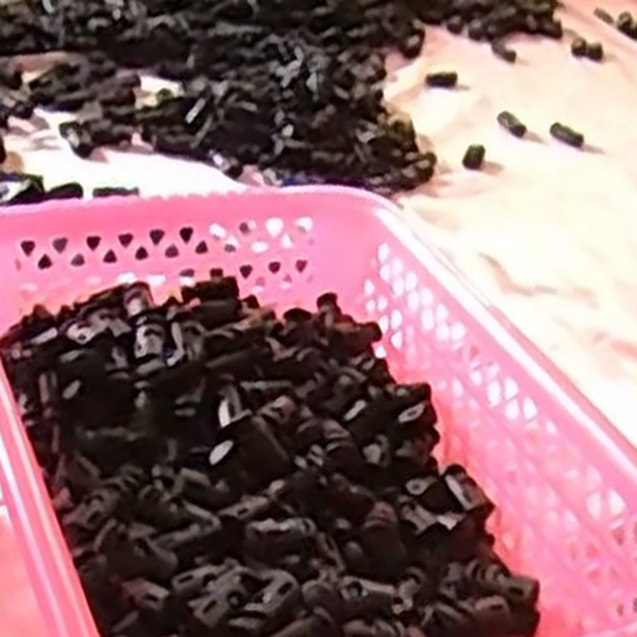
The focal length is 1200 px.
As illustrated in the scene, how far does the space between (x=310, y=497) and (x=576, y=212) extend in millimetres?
394

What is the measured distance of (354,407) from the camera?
0.516 meters

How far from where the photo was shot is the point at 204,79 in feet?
2.858

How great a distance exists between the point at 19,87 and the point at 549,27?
52.7cm

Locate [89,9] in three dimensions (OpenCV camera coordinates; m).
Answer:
(-0.180, -0.243, 0.945)

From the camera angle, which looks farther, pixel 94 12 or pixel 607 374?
pixel 94 12

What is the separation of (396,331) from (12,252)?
0.176m

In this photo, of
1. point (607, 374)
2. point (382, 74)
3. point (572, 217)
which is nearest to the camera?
point (607, 374)

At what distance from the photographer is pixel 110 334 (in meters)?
0.501

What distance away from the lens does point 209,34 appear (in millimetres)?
929

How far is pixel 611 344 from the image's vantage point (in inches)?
25.46

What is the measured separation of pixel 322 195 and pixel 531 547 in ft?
0.678

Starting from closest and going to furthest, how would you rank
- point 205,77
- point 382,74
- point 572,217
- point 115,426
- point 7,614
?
point 7,614, point 115,426, point 572,217, point 205,77, point 382,74

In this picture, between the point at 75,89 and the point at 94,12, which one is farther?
the point at 94,12

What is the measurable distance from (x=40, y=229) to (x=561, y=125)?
48.3 centimetres

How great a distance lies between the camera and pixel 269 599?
0.383m

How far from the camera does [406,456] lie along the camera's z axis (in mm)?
504

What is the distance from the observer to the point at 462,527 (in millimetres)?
474

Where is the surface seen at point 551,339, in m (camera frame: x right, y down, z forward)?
(0.123, 0.011, 0.632)

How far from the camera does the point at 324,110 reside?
0.805m

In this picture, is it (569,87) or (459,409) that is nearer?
(459,409)

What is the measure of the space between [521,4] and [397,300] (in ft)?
2.186

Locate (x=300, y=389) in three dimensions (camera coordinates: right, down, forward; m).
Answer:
(-0.007, 0.030, 0.517)
